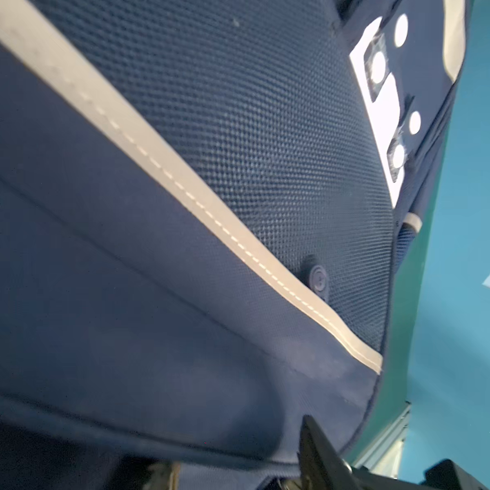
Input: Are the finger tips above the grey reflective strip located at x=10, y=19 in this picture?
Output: no
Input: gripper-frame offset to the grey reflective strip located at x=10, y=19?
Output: left: 0.037 m, then up: 0.100 m, then back: 0.008 m
